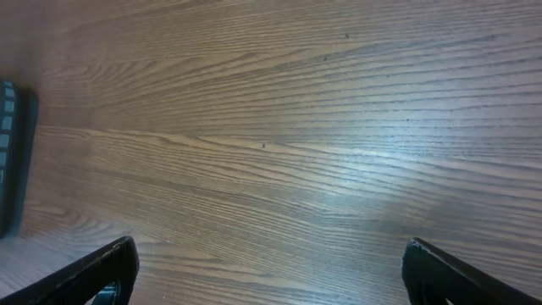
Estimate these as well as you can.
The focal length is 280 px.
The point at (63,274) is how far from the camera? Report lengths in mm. Approx. 67 millimeters
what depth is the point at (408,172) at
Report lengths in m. Approx. 0.284 meters
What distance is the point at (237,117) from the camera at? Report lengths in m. Approx. 0.378 meters
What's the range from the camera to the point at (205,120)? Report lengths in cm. Approx. 40.2 centimeters
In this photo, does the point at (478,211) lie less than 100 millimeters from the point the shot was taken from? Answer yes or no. No
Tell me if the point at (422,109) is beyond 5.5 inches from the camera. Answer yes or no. Yes
